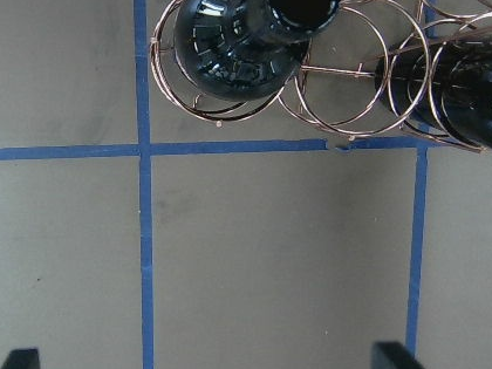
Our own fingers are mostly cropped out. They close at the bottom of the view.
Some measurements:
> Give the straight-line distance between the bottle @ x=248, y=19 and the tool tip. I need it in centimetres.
It's 13.7 cm.
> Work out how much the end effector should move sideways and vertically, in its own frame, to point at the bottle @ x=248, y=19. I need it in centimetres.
Shift 2.4 cm to the right and 11.0 cm up.
